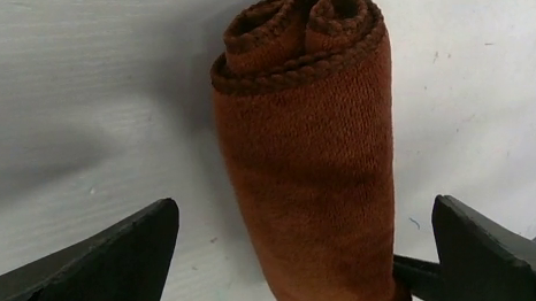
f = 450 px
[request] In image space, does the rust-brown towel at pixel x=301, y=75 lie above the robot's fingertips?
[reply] yes
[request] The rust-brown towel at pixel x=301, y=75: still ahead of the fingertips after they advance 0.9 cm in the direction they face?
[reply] yes
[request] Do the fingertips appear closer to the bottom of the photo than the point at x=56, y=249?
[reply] no
